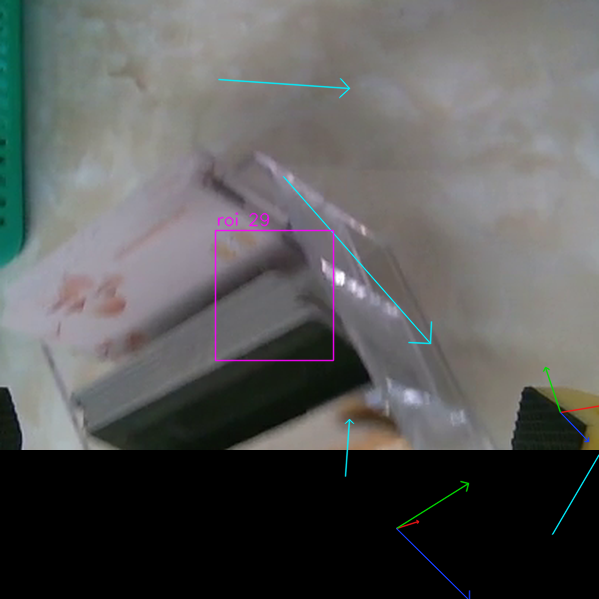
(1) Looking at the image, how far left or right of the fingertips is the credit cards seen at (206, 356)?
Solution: That's 16 mm to the left.
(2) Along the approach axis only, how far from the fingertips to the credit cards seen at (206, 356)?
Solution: 48 mm from the fingertips.
